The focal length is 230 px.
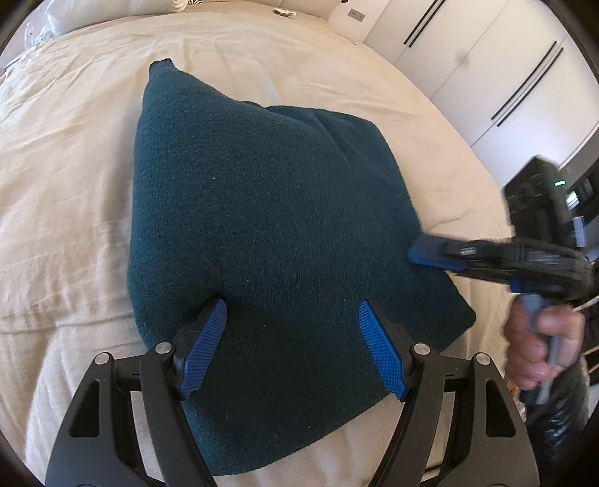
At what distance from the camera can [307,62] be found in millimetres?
361

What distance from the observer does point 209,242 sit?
122 mm

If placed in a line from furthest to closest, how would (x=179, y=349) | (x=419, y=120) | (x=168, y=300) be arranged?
1. (x=419, y=120)
2. (x=168, y=300)
3. (x=179, y=349)

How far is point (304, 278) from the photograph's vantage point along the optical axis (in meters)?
0.14

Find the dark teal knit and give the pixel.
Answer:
(261, 232)

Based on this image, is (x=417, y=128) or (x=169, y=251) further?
(x=417, y=128)

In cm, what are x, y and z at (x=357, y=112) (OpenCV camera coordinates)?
(9.7, -20.6, 30.5)

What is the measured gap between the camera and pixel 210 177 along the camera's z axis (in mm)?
127

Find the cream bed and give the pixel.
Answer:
[82, 157]

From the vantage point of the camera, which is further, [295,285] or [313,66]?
[313,66]

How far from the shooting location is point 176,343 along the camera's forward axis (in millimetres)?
78

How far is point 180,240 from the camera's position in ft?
0.38

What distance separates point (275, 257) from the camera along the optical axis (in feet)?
0.44

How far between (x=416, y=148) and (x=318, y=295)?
1.062ft

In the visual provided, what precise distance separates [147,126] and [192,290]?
0.12 m

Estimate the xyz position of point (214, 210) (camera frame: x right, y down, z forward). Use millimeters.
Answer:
(-44, -21, 125)

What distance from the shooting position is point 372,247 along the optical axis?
0.566ft

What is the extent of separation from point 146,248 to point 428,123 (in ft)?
1.95

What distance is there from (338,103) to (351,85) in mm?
131
